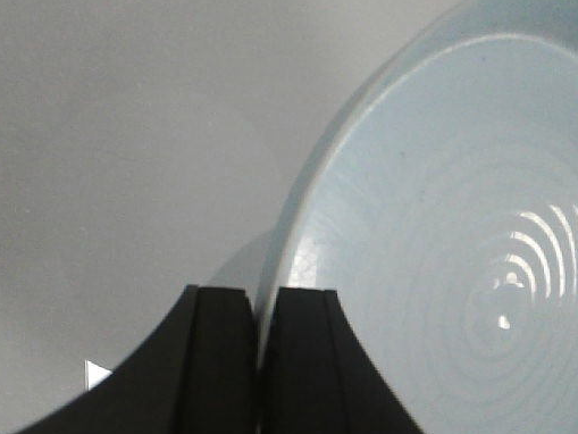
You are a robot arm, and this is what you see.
Which of the two, the spot at 365,381 or the spot at 5,67, is further from the camera?
the spot at 5,67

Distance of the spot at 291,170 from the lens? Roughly is fine.
25 cm

Tell me the distance from the viewpoint to the spot at 426,211. Roughly is fine.
14 cm

Not the pixel distance, the real one: how far is the spot at 426,211 from the spot at 365,381? Roughly is fine.
7 cm

Report the depth value at the spot at 306,44. Roughly is fine.
25 cm

